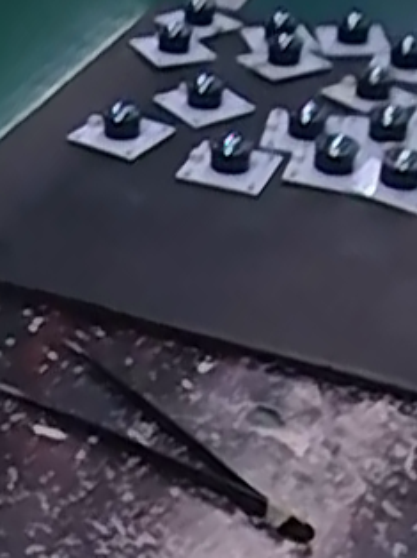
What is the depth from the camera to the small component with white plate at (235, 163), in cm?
54.8
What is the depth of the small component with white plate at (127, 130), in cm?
58.2
